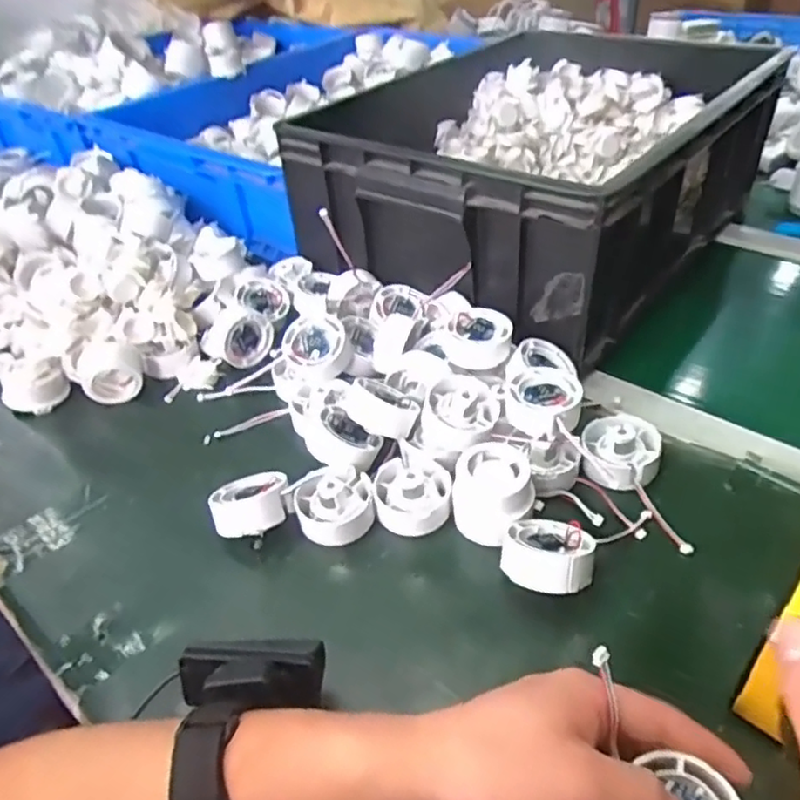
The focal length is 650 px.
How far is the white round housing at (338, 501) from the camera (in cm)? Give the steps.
Edges: (292, 505), (375, 505)
Real size ≈ 5.8 cm
Apparent size = 375 − 292 = 83 px
Depth = focal length × real size ÷ apparent size = 650 × 5.8 ÷ 83 = 45.4 cm
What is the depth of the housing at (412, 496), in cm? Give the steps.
Edges: (418, 457), (418, 537)
Real size ≈ 5.7 cm
Apparent size = 537 − 457 = 80 px
Depth = focal length × real size ÷ apparent size = 650 × 5.7 ÷ 80 = 46.3 cm
